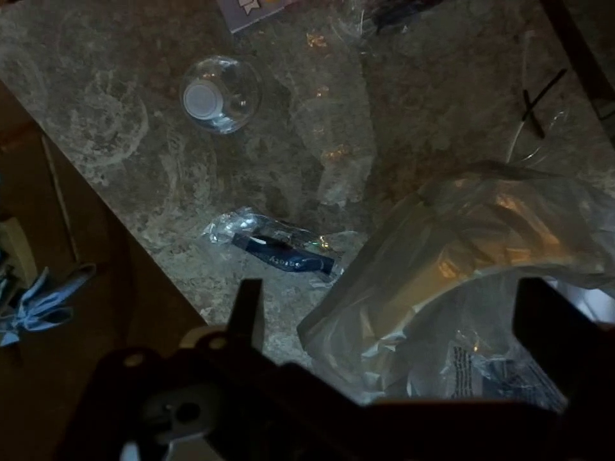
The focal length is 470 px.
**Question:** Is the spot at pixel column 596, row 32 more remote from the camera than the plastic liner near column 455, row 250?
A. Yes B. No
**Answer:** A

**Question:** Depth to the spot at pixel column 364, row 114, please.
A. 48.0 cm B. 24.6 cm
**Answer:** A

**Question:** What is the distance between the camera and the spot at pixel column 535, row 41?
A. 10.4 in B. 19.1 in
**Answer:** B

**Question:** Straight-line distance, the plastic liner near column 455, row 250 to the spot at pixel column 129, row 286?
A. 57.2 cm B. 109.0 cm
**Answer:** B

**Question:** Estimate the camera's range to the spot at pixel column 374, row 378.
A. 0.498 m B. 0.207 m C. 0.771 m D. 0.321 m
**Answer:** D

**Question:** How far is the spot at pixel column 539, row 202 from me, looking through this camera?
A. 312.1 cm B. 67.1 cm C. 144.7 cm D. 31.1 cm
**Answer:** D

